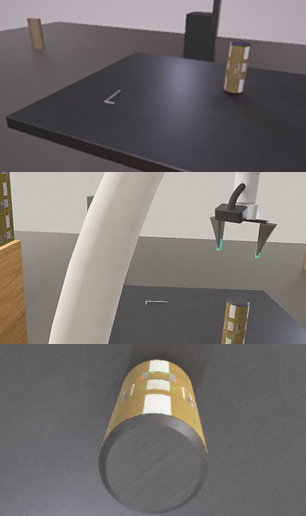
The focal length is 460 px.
[INFO] camera distance the spot at (41,424) minus the can at (154,441) (cm): 14.1
[INFO] the spot at (178,459) distance from lens (cm): 21.5
[INFO] camera-to-spot at (113,434) distance (cm): 21.4
[INFO] est. distance the can at (154,441) to the spot at (69,410) (cm): 15.2
[INFO] the spot at (69,410) depth (from camera) (cm): 34.9
[INFO] the spot at (155,406) distance to camera (cm): 22.1
